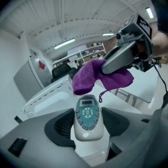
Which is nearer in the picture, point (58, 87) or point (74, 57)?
point (58, 87)

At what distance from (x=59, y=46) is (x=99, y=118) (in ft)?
11.085

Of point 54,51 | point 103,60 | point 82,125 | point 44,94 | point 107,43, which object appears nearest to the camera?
point 82,125

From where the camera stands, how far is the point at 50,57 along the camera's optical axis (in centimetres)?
309.1

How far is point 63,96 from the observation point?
23.9 centimetres

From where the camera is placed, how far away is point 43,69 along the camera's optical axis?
0.769m

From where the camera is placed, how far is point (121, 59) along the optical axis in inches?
2.73

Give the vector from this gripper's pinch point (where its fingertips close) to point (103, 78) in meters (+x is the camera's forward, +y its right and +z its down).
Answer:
(-0.005, 0.026, -0.063)

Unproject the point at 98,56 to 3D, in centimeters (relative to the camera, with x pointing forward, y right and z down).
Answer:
(285.8, 93.9, -177.4)

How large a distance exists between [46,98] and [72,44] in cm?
414.7

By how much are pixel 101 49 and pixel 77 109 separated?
4.517m

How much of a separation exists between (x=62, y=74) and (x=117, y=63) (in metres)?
0.926

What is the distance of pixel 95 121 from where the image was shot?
7.0cm

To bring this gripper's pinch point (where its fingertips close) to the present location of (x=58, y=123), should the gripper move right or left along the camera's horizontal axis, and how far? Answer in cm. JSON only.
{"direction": "left", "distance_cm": 5.0}

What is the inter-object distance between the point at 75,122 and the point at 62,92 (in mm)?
198

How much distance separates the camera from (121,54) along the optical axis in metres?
0.065

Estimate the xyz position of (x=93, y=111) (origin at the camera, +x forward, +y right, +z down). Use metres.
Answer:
(0.082, 0.016, 0.050)

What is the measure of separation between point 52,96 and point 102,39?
17.756 ft

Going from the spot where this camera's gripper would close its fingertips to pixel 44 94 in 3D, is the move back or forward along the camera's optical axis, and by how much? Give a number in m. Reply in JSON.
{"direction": "forward", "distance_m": 0.118}

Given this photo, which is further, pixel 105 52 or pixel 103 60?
pixel 105 52

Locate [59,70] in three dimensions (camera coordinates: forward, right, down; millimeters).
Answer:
(826, -435, -233)

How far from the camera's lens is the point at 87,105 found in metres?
0.089

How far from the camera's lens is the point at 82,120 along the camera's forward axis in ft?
0.238

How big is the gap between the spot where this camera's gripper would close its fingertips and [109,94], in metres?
0.334

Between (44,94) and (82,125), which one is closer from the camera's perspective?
(82,125)

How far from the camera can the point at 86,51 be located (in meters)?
3.225

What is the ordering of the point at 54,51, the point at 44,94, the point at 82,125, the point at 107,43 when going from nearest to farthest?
the point at 82,125 < the point at 44,94 < the point at 54,51 < the point at 107,43
